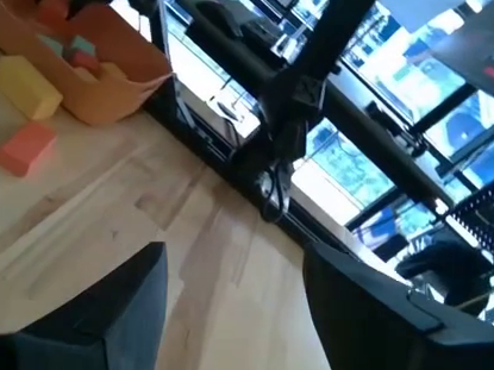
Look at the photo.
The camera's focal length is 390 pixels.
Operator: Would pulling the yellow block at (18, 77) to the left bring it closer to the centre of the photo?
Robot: no
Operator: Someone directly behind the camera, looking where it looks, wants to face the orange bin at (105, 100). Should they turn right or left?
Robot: left
